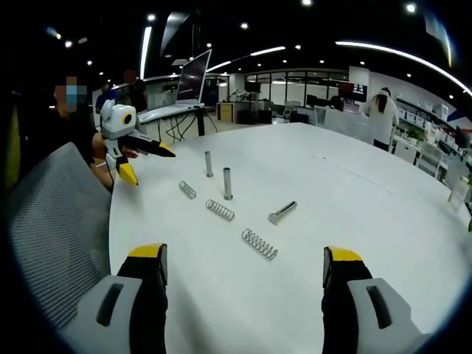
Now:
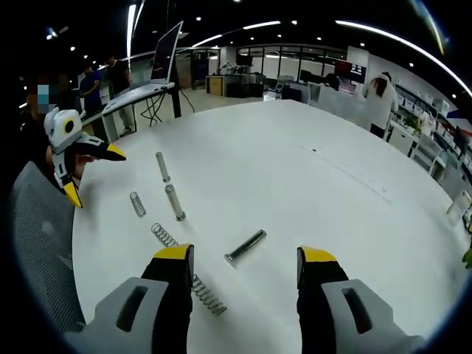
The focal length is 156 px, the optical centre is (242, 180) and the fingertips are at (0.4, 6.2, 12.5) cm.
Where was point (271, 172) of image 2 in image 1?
[294, 172]
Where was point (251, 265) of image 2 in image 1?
[287, 225]
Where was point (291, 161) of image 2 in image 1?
[308, 166]
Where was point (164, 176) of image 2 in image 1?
[209, 172]
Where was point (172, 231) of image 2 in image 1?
[222, 206]
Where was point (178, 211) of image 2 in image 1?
[228, 192]
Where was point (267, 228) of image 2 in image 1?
[297, 201]
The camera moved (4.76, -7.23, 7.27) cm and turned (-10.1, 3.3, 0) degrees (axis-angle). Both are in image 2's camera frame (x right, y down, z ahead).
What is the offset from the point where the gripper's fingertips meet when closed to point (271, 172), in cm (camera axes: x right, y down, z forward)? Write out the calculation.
Match in image 1: (294, 172)
Lens distortion: small
With the camera's turn undone = (294, 172) rotated by (10.1, -3.3, 0) degrees = (285, 144)
Parallax in y = 144 - 172 = -28 px
Pixels from centre = 144 - 180 = -36 px
Depth = (focal length · move down - pixels from centre · move ahead) / parallax = (156 · (-7.23) - (-36) · 7.27) / (-28) = (-1127.88 - (-261.72)) / (-28) = -866.16 / (-28) = 30.9 cm
Right of the camera ≈ 6.0 cm
Down from the camera ≈ -1.6 cm
Offset = (right, down, depth) - fingertips = (6.0, -1.6, 30.9) - (0.4, 6.2, 12.5) = (5.6, -7.8, 18.4) cm
Between the fingers? no
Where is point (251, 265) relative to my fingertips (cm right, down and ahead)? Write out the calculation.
Match in image 1: (287, 225)
Lens distortion: too large to triangulate
Depth ≈ 16.4 cm
Right of the camera ≈ 1.1 cm
Down from the camera ≈ 10.0 cm
Offset = (right, down, depth) - fingertips = (1.1, 10.0, 16.4) - (0.4, 6.2, 12.5) = (0.7, 3.8, 3.9) cm
Between the fingers? no
